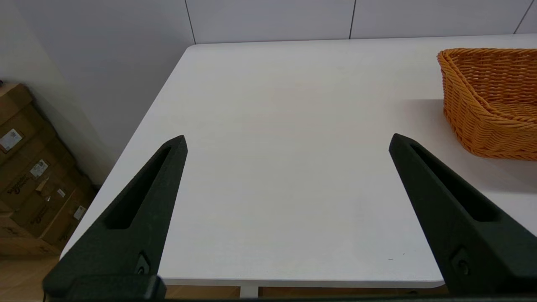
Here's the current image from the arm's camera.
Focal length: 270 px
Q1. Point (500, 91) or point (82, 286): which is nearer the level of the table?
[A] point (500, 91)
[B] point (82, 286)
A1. A

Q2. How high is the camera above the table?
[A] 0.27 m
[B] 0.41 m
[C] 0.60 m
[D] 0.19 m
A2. A

